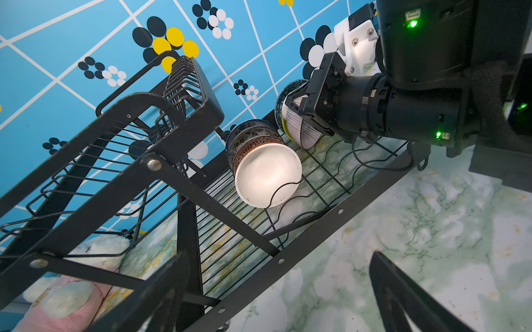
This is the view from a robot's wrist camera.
[request] Which way, and how far, should the hand shift sideways to be centered on the ribbed bowl located at (299, 129)? Answer in centimetres.
[reply] Right by 3.8 cm
[request] what's the forward distance to the ribbed bowl located at (299, 129) from the fingertips along the tool axis
Answer in centimetres.
[reply] 20.7 cm
